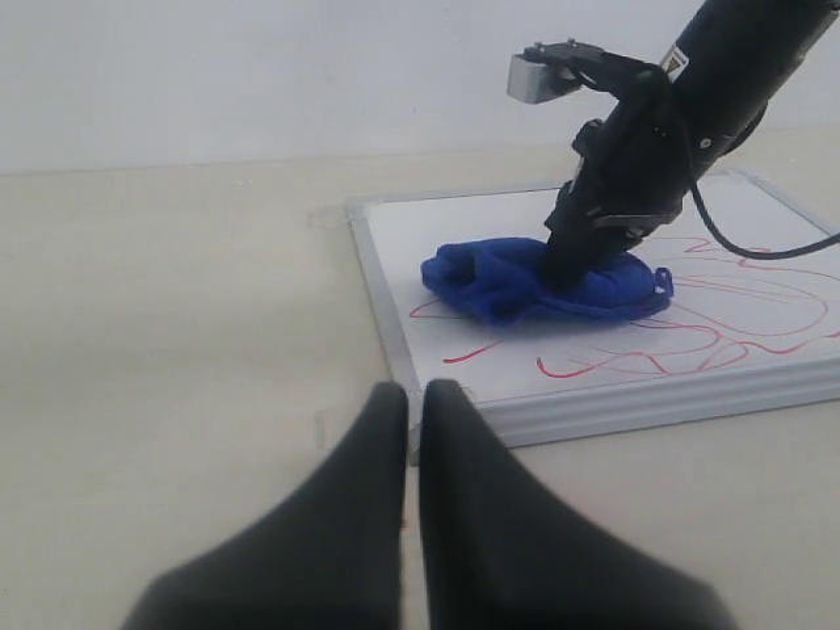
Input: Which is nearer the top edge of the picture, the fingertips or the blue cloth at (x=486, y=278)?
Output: the blue cloth at (x=486, y=278)
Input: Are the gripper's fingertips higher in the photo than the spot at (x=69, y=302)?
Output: no
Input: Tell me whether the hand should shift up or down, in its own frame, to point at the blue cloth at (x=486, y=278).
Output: down
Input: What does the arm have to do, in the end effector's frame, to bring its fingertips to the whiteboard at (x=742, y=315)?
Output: right: 21.9 cm, down: 10.3 cm, forward: 30.7 cm
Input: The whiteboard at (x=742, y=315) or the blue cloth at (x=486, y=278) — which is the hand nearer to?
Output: the blue cloth
